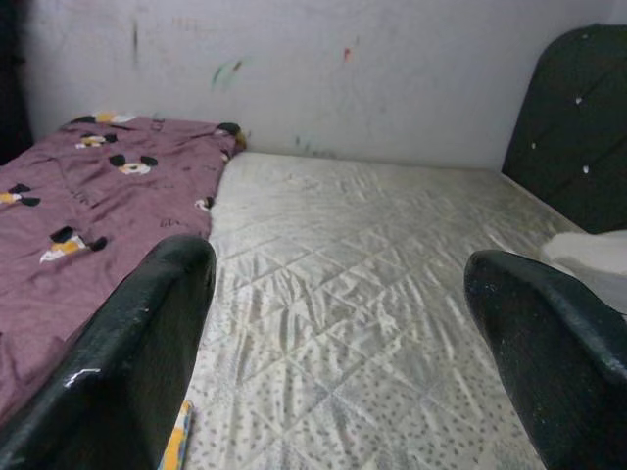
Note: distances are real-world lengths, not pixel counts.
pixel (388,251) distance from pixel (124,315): 36.7in
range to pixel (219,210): 41.9in
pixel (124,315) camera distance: 2.5in
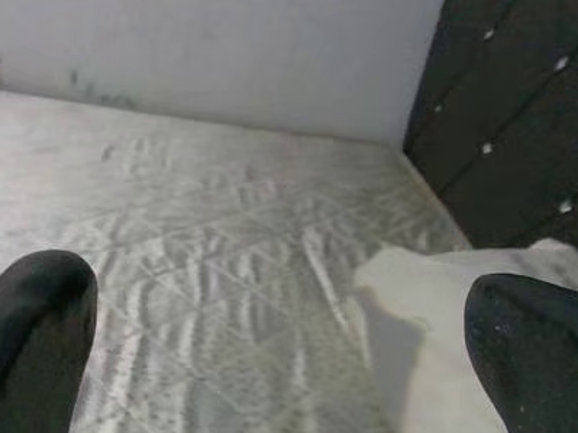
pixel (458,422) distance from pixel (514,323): 19.3in
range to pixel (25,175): 40.9in
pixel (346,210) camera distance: 46.1in
